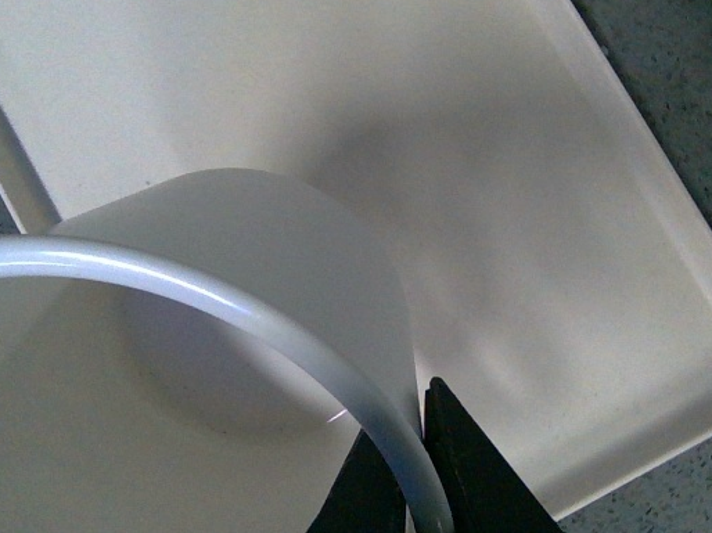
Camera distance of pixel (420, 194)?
19.9cm or so.

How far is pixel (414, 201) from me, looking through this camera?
Looks like 19.9cm.

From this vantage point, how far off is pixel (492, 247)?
Maybe 19.7cm.

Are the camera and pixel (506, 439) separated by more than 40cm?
No.

